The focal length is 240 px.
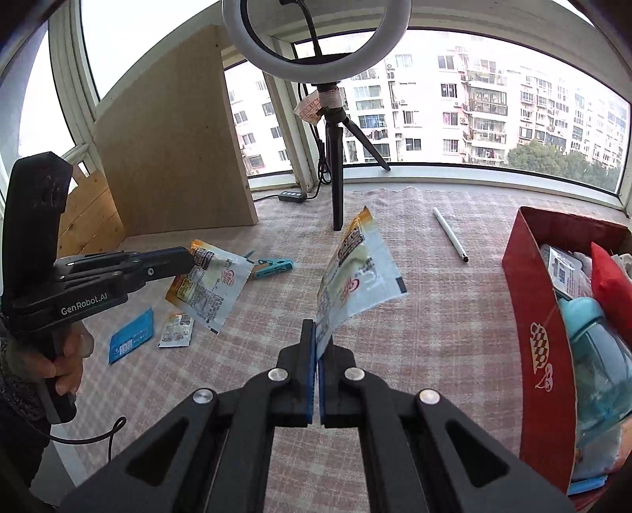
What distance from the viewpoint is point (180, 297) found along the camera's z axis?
17.8 cm

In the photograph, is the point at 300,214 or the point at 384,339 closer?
the point at 384,339

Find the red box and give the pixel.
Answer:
[533, 316]

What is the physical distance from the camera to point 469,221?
1.062 feet

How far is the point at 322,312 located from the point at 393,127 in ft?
1.454

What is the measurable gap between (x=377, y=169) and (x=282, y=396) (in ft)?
1.565

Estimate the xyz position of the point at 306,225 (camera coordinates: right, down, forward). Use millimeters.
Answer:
(-18, -62, 405)

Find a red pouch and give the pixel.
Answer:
(610, 276)

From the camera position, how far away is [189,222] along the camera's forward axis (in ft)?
1.621

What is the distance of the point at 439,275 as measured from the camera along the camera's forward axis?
27.1 centimetres

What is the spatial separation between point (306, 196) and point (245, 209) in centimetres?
11.9

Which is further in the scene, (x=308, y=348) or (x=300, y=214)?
(x=300, y=214)

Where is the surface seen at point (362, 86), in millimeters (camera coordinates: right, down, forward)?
(85, -332, 362)

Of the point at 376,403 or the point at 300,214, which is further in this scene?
the point at 300,214

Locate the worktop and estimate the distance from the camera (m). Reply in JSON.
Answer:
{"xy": [415, 316], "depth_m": 0.243}

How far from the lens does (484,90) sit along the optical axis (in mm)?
281

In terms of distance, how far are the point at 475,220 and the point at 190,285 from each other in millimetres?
393

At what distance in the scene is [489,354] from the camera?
0.186 meters

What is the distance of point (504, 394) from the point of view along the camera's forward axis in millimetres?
152

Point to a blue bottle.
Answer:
(600, 355)

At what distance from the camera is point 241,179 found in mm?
397
